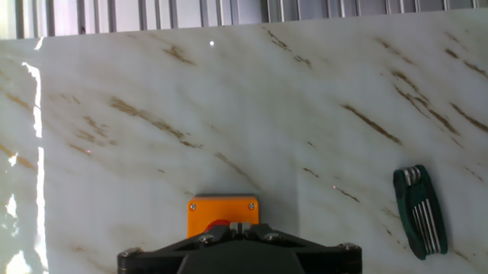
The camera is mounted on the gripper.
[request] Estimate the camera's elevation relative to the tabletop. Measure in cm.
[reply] around 42.8cm
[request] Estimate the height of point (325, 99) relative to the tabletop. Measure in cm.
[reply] around 0.0cm
